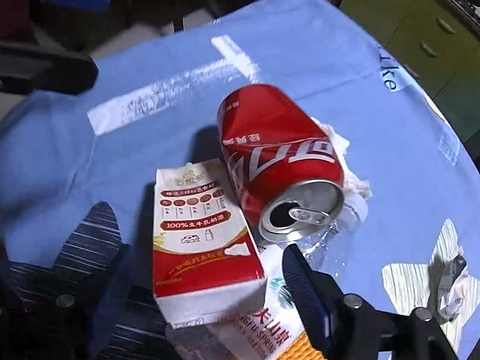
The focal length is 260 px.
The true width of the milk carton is 5cm.
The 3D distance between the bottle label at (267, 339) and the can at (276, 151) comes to 11cm.
